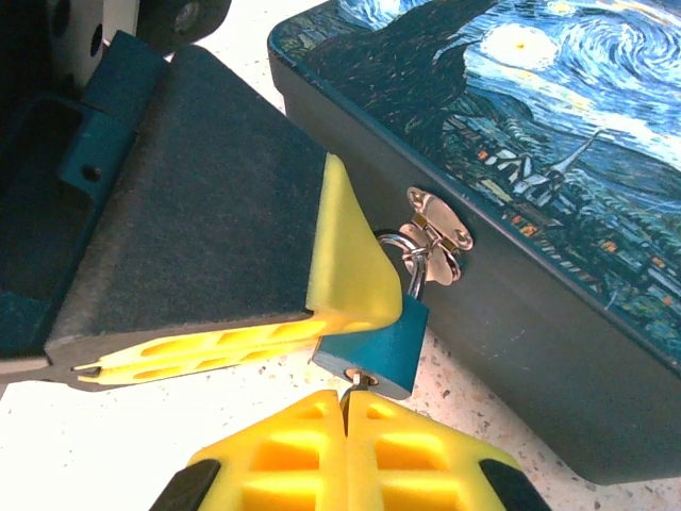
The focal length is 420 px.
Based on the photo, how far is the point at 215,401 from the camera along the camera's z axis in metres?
0.168

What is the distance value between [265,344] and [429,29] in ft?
0.394

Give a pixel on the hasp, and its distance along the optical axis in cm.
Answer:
(434, 229), 12.0 cm

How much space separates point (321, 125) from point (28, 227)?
100 millimetres

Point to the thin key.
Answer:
(353, 385)

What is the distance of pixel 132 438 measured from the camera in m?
0.164

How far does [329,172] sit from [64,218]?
0.153ft

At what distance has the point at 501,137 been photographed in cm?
11.6

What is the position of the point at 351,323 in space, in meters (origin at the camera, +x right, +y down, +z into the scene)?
(0.002, 0.013, 0.088)

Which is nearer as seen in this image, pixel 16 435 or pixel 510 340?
pixel 510 340

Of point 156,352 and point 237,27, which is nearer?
point 156,352

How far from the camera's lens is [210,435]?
0.530 ft

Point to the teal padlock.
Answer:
[378, 339]

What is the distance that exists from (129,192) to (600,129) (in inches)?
4.74

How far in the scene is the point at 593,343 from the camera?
0.320ft

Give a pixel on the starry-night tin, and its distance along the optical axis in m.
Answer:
(532, 202), 0.104 m

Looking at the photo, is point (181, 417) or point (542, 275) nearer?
point (542, 275)

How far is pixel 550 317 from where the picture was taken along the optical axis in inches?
4.10

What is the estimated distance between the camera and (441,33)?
5.53 inches

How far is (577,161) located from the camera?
0.362 ft

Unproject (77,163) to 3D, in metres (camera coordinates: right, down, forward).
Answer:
(-0.041, -0.015, 0.064)
